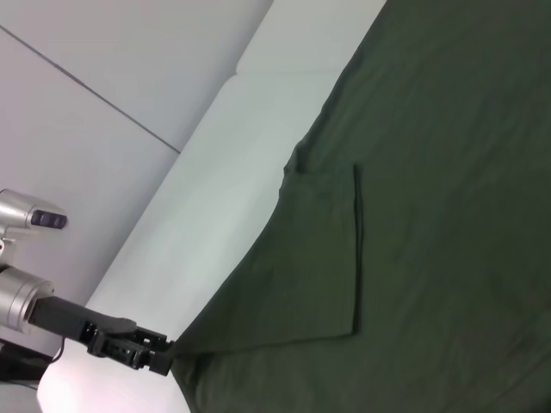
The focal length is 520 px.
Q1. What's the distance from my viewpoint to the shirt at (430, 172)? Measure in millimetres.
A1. 457 mm

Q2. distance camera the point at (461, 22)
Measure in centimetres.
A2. 52.9 cm

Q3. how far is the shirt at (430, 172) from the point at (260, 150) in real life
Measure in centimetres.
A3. 28.7 cm

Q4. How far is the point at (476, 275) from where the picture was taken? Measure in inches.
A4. 14.9 in

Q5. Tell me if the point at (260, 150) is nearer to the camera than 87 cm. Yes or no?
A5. yes

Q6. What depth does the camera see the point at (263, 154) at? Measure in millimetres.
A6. 680 mm

